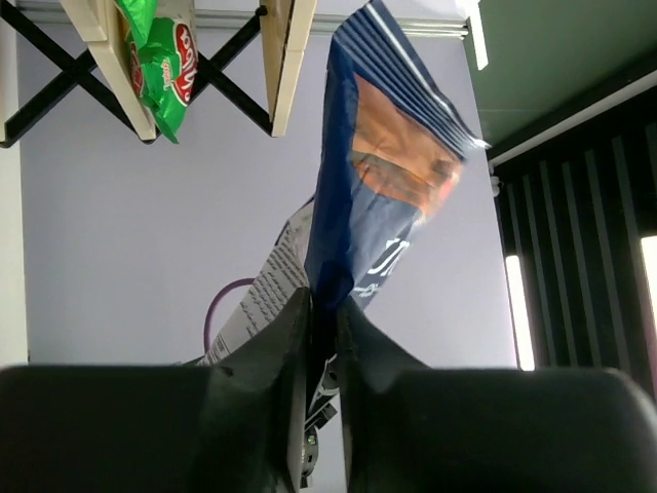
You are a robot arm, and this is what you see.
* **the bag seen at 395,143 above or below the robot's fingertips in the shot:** Above
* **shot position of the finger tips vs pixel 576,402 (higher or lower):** Higher
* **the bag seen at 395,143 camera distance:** 131 millimetres
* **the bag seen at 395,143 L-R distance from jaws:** Right: 23 millimetres
